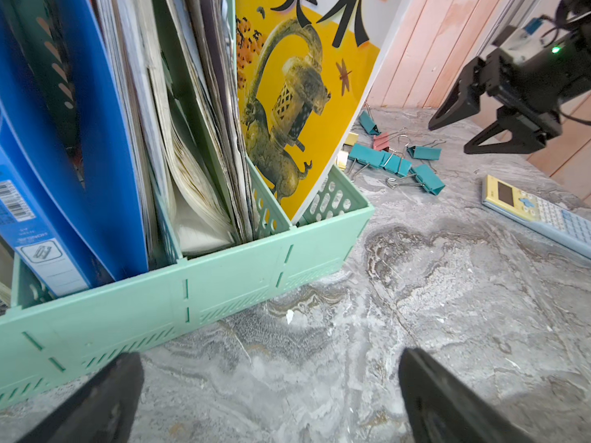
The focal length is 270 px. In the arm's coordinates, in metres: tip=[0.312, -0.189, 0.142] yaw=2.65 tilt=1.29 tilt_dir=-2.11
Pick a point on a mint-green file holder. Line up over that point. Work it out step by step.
Mint-green file holder: at (182, 301)
Spot straight below the gripper: (236, 434)
Offset right in the picture ≈ -0.047 m
Offset up in the picture ≈ 0.058 m
Picture right, in the arm's axes = (cos(yaw), sin(yaw)) = (cos(2.65), sin(2.65)) = (-0.882, 0.472)
Picture up, in the arm's axes = (-sin(yaw), cos(yaw)) = (-0.472, -0.882)
Move = offset right * picture right + offset up * picture up = -0.047 * (-0.882, 0.472) + 0.058 * (-0.472, -0.882) = (0.014, -0.073) m
Goal = tip + move = (0.312, -0.189) + (0.014, -0.073) = (0.326, -0.262) m
Distance to move = sqrt(0.014^2 + (-0.073)^2) = 0.074 m
Already lined up (within 0.02 m)? 0.074 >= 0.02, so no
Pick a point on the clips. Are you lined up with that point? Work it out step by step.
Clips: at (394, 161)
Spot straight below the gripper: (236, 434)
Offset right in the picture ≈ 0.216 m
Offset up in the picture ≈ 0.321 m
Picture right, in the arm's axes = (cos(yaw), sin(yaw)) = (cos(2.65), sin(2.65)) = (-0.882, 0.472)
Picture up, in the arm's axes = (-sin(yaw), cos(yaw)) = (-0.472, -0.882)
Move = offset right * picture right + offset up * picture up = 0.216 * (-0.882, 0.472) + 0.321 * (-0.472, -0.882) = (-0.342, -0.181) m
Goal = tip + move = (0.312, -0.189) + (-0.342, -0.181) = (-0.030, -0.370) m
Distance to move = sqrt((-0.342)^2 + (-0.181)^2) = 0.387 m
Lined up (within 0.02 m)? 0.387 >= 0.02, so no
